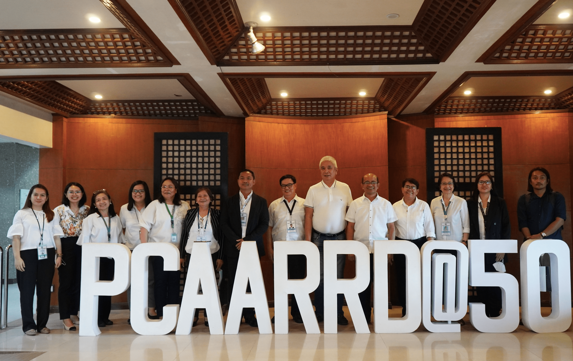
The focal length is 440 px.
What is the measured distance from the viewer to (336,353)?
11.7 ft

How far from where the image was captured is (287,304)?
4.34 meters

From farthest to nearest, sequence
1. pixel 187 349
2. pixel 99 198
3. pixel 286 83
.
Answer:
pixel 286 83, pixel 99 198, pixel 187 349

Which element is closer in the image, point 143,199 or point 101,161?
point 143,199

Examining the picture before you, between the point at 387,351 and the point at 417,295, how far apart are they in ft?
2.63

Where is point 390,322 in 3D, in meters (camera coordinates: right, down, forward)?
(0.98, 1.34, 4.16)

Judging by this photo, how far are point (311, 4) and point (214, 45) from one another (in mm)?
1038

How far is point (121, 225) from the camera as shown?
5.08m

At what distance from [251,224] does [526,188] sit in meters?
4.27

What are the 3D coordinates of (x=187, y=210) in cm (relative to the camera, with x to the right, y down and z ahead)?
(-112, 34, 503)

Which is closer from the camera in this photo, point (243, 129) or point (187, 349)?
point (187, 349)

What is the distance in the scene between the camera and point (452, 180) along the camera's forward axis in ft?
16.4

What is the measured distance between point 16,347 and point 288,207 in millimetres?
2868

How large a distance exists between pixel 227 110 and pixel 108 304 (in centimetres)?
300

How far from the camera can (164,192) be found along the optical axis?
196 inches

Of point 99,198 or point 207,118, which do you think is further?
point 207,118

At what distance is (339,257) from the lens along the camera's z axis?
4750mm

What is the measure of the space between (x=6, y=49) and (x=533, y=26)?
16.4ft

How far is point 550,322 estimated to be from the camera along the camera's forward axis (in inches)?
164

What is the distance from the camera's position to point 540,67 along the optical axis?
4.58 meters

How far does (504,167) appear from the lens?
6.48 metres

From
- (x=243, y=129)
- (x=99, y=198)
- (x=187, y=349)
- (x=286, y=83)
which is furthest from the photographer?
(x=243, y=129)

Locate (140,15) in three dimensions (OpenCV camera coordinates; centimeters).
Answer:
(-114, -130, 347)
